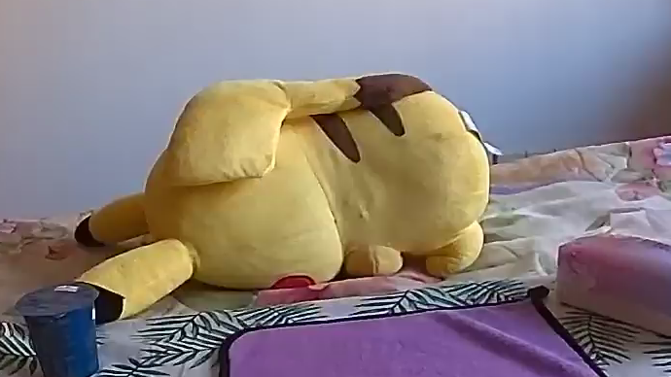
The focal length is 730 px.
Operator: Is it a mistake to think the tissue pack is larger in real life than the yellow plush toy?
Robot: yes
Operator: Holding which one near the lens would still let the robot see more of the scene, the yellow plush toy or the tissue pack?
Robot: the tissue pack
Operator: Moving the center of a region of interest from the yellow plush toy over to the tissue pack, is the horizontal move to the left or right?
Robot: right
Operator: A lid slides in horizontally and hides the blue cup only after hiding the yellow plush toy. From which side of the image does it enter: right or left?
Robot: right
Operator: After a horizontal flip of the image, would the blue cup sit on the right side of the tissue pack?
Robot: yes
